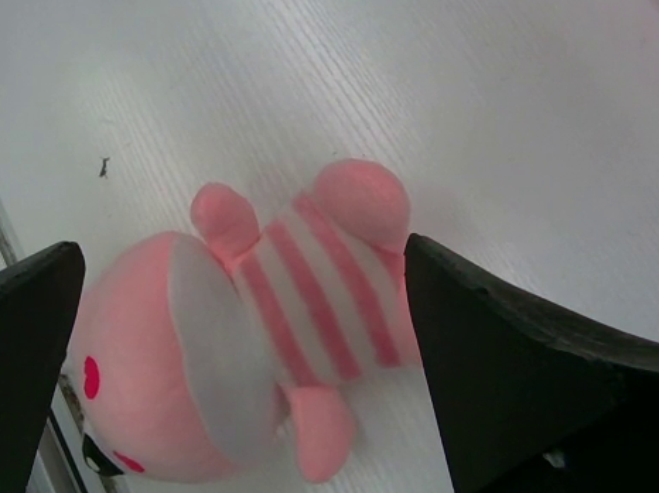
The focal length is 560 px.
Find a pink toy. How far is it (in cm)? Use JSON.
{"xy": [210, 338], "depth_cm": 22.4}
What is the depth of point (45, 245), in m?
0.33
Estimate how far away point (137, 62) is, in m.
0.34
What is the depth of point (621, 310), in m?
0.26
